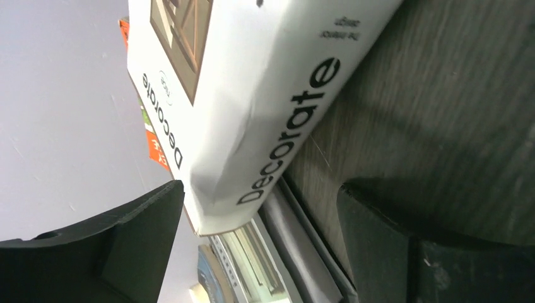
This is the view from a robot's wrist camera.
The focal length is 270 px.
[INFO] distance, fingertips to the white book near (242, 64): 76 millimetres.
